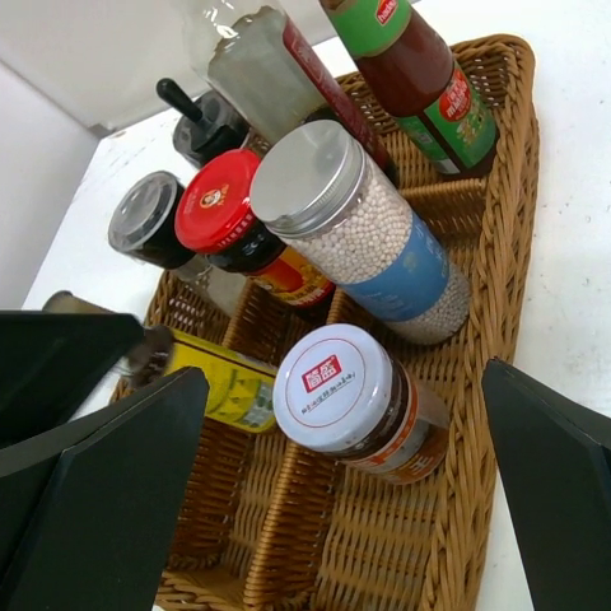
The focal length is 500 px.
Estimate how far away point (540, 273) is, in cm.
31.8
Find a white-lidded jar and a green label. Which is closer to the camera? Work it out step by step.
White-lidded jar: pixel (348, 401), depth ≈ 22.6 cm
Green label: pixel (367, 24), depth ≈ 26.2 cm
Depths: 22.6 < 26.2
Closer to the camera: white-lidded jar
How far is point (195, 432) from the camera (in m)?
0.14
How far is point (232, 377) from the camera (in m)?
0.28
